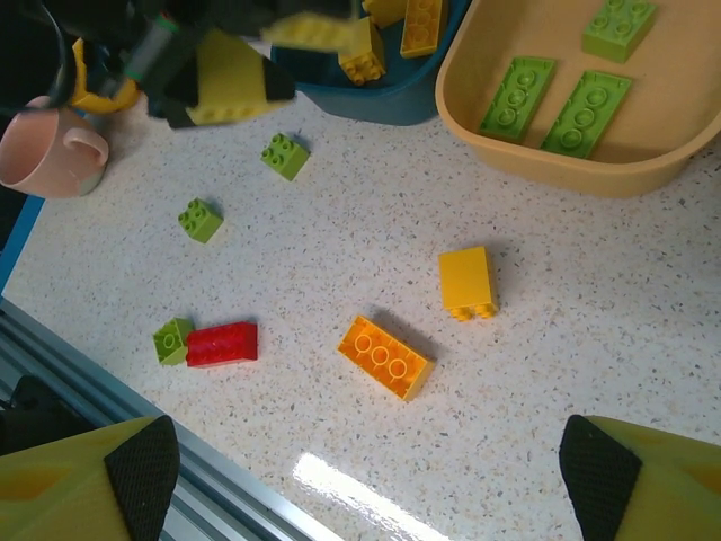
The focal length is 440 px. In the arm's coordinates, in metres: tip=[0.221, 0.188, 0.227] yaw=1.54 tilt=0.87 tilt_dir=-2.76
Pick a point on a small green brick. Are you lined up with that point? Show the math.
Small green brick: at (284, 154)
Where the gripper would land if lowered straight down: (513, 424)
Offset right in the image ≈ -0.172 m
Offset up in the image ≈ 0.233 m
Image right, in the arm's axes = (cos(yaw), sin(yaw)) = (cos(1.54), sin(1.54)) = (0.031, 1.000)
Image up, in the arm's axes = (-sin(yaw), cos(yaw)) = (-1.000, 0.031)
Move = offset right × image right + offset up × image up = -0.172 × (0.031, 1.000) + 0.233 × (-1.000, 0.031) = (-0.238, -0.165) m
Goal = tip + move = (0.221, 0.188) + (-0.238, -0.165) = (-0.017, 0.023) m
Length of the move = √((-0.238)² + (-0.165)²) = 0.290 m
Lined up (within 0.02 m)? 0.290 ≥ 0.02, so no
